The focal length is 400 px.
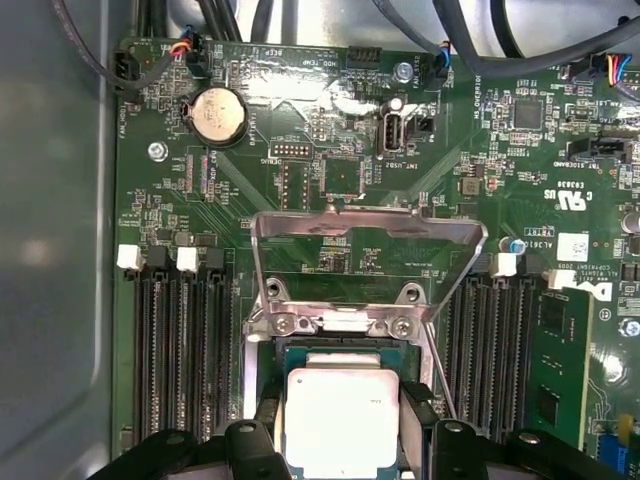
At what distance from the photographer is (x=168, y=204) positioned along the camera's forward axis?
0.156 meters

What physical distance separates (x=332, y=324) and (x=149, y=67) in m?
0.123

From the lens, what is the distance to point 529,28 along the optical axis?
6.73 inches

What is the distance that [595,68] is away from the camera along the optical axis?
0.149m

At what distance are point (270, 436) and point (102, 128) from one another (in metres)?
0.125

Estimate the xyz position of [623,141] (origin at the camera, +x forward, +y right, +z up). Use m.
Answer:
(0.151, 0.118, 0.040)

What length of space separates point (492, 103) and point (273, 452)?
5.88 inches

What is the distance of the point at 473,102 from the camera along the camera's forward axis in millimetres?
159

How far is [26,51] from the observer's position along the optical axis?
107mm

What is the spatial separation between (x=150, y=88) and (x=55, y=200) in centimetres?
5.9

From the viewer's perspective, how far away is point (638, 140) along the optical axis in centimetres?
16.2

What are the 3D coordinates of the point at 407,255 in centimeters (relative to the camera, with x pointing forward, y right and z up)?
(16.0, 3.6, -0.4)

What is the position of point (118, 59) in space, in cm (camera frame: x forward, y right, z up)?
(14.4, -7.3, 6.8)

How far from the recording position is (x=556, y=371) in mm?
144

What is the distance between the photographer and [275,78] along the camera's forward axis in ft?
0.510

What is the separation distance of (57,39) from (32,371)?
10.0 cm

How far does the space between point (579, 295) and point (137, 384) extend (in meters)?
0.167

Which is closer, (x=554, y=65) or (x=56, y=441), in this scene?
(x=56, y=441)

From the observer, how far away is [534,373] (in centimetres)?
15.5
